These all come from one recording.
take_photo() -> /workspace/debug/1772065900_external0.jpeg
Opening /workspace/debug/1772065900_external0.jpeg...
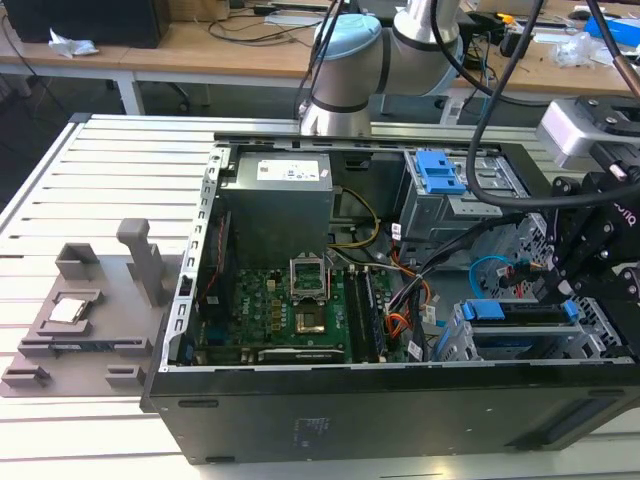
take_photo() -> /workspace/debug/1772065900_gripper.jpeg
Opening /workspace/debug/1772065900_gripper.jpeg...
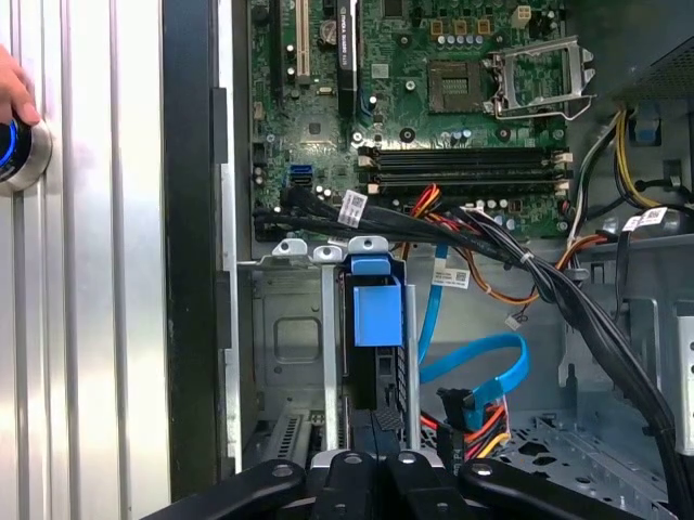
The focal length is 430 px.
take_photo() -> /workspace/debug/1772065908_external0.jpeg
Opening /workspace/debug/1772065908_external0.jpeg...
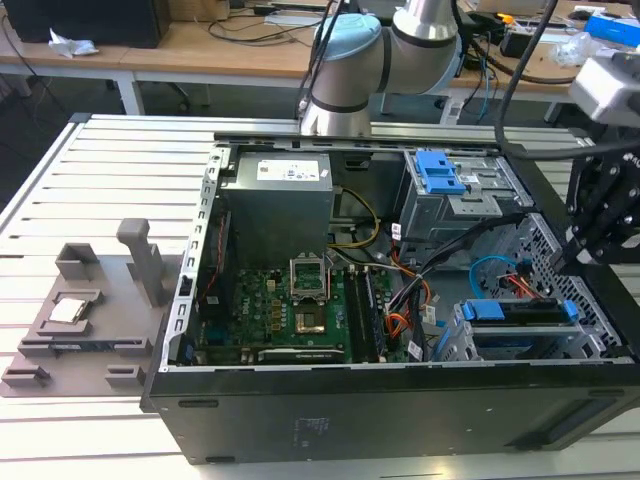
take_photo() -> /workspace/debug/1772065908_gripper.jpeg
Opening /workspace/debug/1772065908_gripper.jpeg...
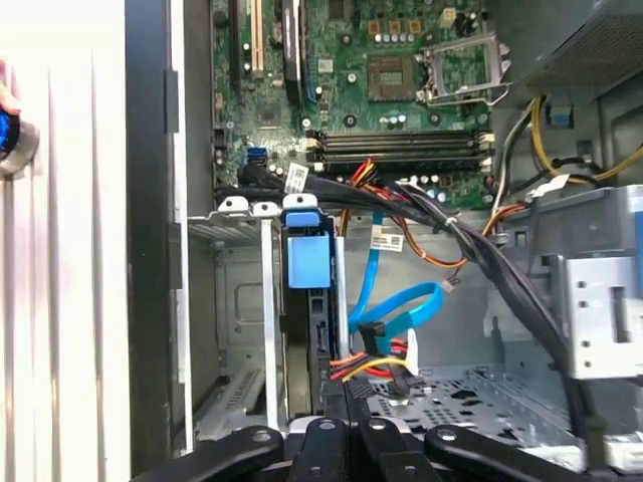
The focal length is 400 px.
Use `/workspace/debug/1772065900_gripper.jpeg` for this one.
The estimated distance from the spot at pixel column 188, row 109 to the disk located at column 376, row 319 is 12 cm.
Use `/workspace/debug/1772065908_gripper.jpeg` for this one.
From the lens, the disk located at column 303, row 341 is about 21 cm away.
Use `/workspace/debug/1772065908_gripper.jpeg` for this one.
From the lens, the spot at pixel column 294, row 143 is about 35 cm away.
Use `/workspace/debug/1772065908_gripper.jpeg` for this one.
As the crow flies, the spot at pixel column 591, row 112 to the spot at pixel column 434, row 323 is 24 cm.
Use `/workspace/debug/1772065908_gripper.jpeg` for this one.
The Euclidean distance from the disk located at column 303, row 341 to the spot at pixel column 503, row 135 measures 28 cm.
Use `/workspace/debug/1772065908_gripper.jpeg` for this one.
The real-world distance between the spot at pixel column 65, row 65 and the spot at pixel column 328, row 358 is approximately 37 cm.
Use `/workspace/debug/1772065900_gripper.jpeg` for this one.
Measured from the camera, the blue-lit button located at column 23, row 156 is 33 cm away.
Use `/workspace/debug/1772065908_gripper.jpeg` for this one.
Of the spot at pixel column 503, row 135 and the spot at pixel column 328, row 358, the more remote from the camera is the spot at pixel column 503, row 135.
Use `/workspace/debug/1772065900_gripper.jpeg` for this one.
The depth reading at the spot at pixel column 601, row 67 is 30 cm.
